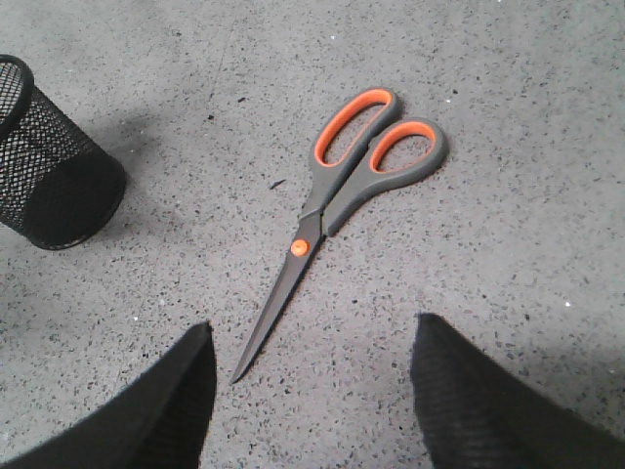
Prompt: Are the gripper fingertips closer than 80mm to the scissors? Yes or no?
Response: no

